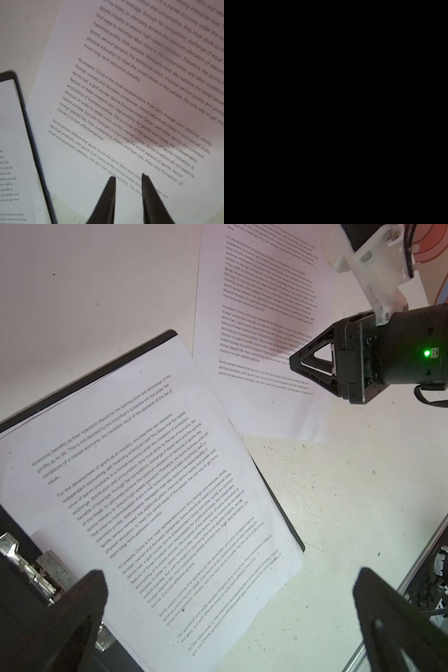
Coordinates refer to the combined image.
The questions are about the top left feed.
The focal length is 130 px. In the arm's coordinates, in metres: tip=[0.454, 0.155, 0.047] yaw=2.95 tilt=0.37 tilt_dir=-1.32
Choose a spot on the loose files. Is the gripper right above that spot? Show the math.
Loose files: at (148, 87)
Where the gripper would land: (131, 161)
Error right in the picture ≈ 0.016 m
Error up in the picture ≈ 0.067 m
Picture right, in the arm's axes = (cos(yaw), sin(yaw)) = (cos(2.95), sin(2.95)) = (-0.982, 0.190)
Picture up, in the arm's axes = (-sin(yaw), cos(yaw)) = (-0.190, -0.982)
Move = error right · picture right + error up · picture up = 0.016 · (-0.982, 0.190) + 0.067 · (-0.190, -0.982) = (-0.028, -0.063) m
New position = tip + move = (0.454, 0.155) + (-0.028, -0.063) = (0.426, 0.092) m
Distance to move = √((-0.028)² + (-0.063)²) = 0.069 m
Lined up (within 0.02 m)? 0.069 ≥ 0.02, so no
